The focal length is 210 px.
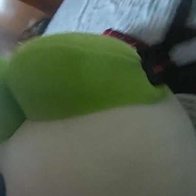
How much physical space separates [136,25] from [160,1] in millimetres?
39

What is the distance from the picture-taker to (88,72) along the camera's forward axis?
8.3cm

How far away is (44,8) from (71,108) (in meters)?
0.66

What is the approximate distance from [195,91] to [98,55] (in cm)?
8.4

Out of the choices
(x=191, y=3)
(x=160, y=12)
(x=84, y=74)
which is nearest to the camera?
(x=84, y=74)

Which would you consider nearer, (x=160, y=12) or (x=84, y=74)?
(x=84, y=74)

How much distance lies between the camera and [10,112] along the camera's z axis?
0.10 metres

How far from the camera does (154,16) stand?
20.1 centimetres

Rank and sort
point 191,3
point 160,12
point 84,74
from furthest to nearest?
point 160,12, point 191,3, point 84,74

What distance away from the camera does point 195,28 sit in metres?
0.15

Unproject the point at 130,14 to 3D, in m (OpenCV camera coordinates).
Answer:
(0.038, -0.102, 0.237)

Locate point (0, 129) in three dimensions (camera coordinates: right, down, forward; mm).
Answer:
(-53, 16, 103)

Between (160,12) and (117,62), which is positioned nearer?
(117,62)

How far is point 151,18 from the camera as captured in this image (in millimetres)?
203

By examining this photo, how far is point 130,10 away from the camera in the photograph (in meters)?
0.24

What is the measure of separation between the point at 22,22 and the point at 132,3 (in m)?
0.65

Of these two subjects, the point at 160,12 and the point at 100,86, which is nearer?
the point at 100,86

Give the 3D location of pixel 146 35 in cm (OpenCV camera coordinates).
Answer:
(4.8, -6.4, 20.1)

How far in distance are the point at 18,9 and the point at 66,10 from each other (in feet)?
1.03

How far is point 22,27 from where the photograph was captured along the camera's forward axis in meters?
0.81

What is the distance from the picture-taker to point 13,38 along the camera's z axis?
4.218 feet

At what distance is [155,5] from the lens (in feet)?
0.68

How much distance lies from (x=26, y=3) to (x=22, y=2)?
0.043 feet
